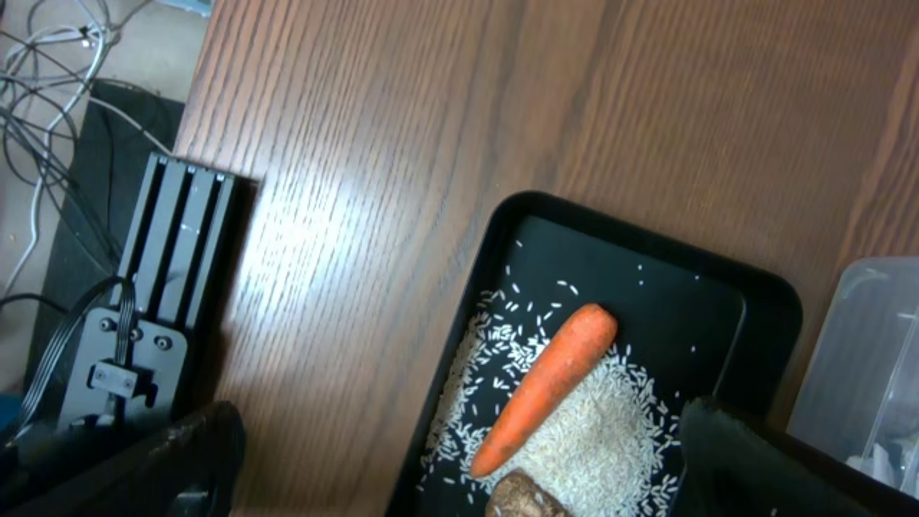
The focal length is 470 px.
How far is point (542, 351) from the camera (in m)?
0.304
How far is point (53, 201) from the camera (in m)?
1.131
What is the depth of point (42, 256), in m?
1.137
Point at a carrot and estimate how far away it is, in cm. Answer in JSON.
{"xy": [569, 358], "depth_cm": 28.1}
